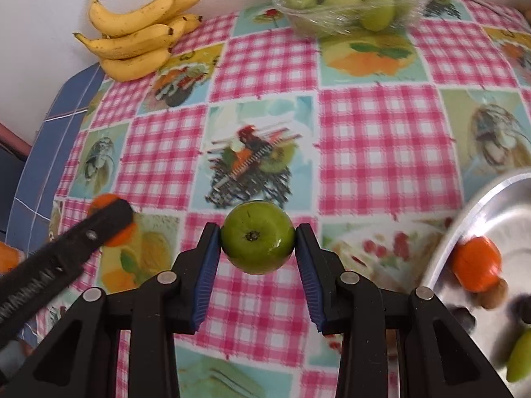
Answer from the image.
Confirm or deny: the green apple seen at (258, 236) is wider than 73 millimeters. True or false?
False.
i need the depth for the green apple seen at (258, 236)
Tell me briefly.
The green apple seen at (258, 236) has a depth from the camera of 111 millimeters.
